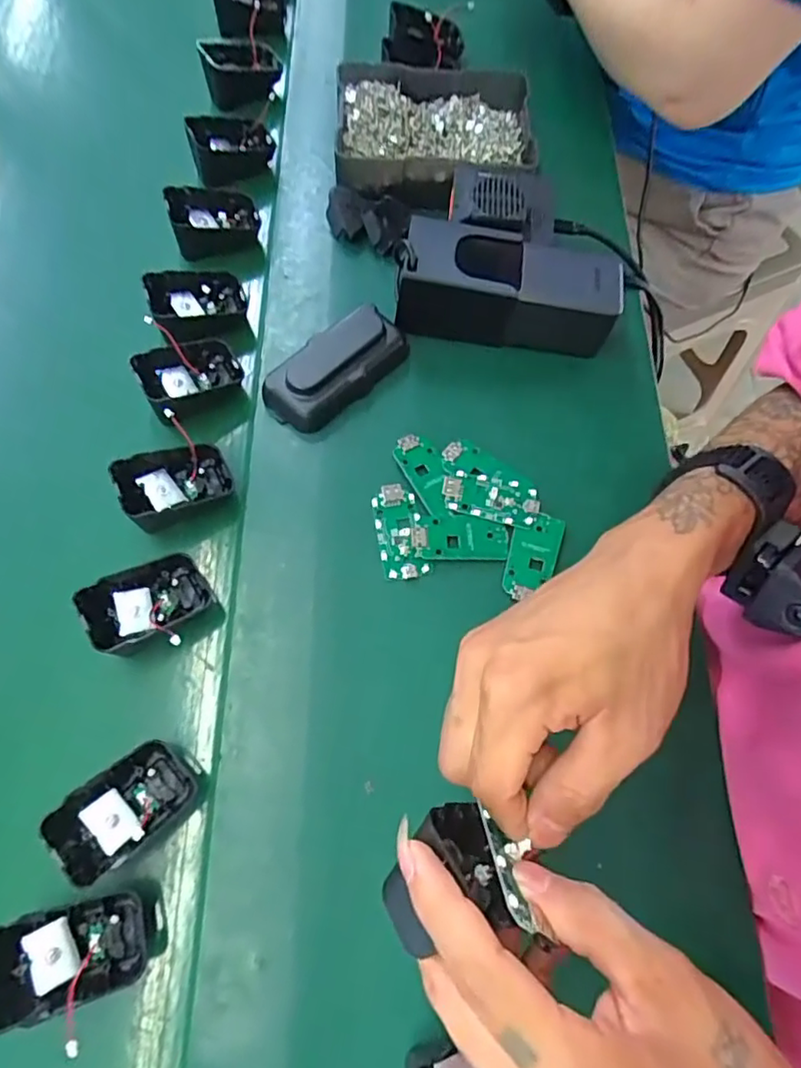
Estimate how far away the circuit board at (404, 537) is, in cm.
39.6
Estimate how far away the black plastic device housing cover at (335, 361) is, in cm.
42.6
